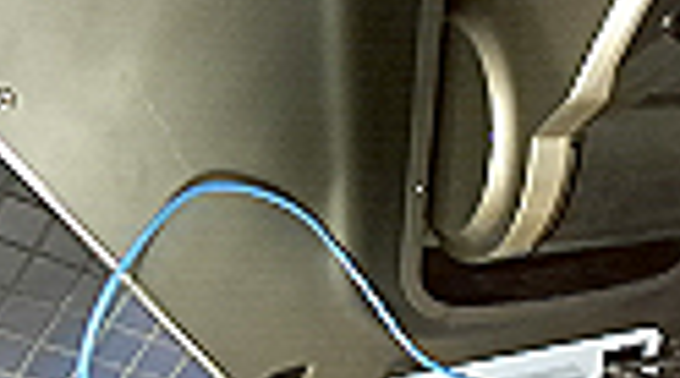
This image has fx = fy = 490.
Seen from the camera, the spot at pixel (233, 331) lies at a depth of 0.269 metres.
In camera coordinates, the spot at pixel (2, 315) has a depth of 0.575 metres.
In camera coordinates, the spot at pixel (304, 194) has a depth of 0.264 metres.
